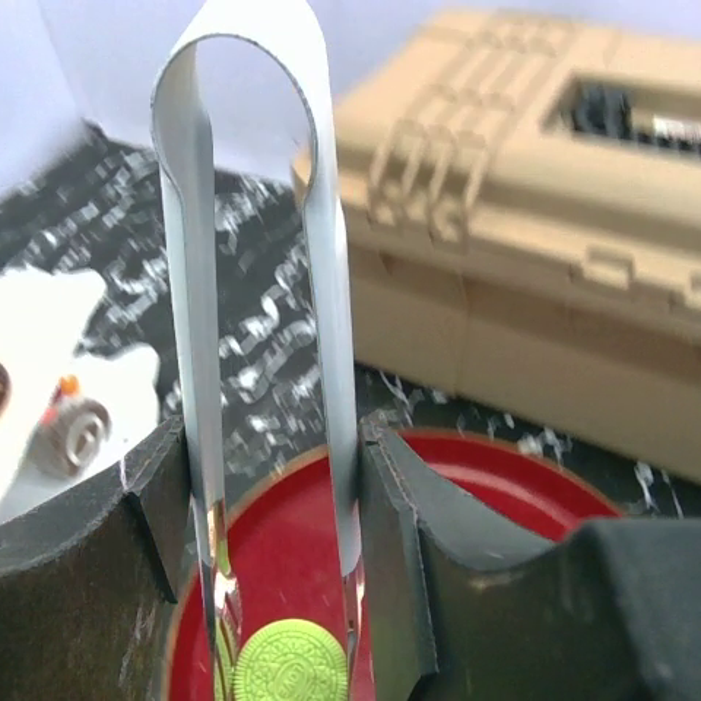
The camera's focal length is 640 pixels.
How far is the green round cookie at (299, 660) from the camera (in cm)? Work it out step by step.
True span: about 3.2 cm
Edges: (238, 660), (345, 660)
Span in the image = 345 - 238 = 107 px
Depth = focal length * true span / span in the image = 640 * 3.2 / 107 = 19.1 cm
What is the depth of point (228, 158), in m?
0.770
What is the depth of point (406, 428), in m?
0.491
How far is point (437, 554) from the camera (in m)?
0.070
